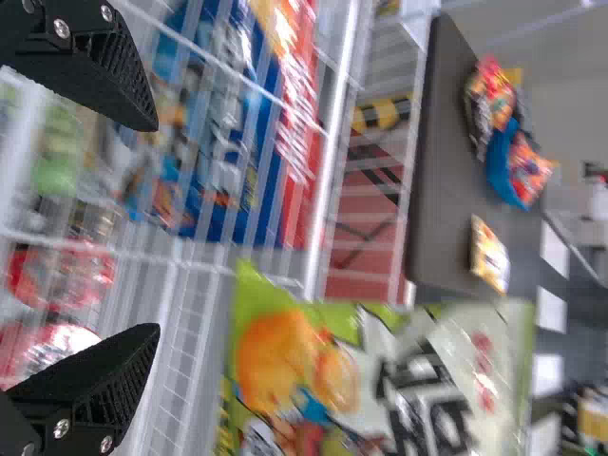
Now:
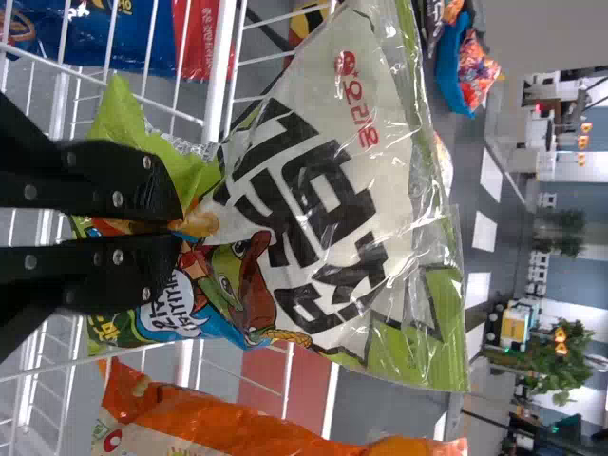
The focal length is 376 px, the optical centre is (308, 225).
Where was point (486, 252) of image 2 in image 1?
[556, 333]
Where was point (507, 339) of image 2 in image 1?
[589, 437]
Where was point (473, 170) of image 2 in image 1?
[531, 244]
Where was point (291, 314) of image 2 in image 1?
out of view
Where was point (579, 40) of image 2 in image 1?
out of view
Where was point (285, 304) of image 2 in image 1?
out of view
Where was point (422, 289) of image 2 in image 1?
out of view
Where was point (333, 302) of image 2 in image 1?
out of view
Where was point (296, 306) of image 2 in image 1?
out of view
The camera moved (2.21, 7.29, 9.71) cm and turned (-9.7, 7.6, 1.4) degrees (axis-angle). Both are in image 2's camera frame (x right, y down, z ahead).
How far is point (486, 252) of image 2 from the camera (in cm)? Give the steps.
In image 1: (556, 333)
Lens distortion: small
With the camera's turn undone = (556, 333) rotated by (9.7, -7.6, -1.4) degrees = (485, 257)
Parallax in y = 257 − 252 = 5 px, too small to triangulate
Estimated depth ≈ 542.3 cm
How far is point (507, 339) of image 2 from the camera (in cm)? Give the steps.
In image 1: (589, 437)
Lens distortion: small
With the camera's turn undone = (589, 437) rotated by (9.7, -7.6, -1.4) degrees = (506, 342)
Parallax in y = 342 − 339 = 3 px, too small to triangulate
Estimated depth ≈ 592.7 cm
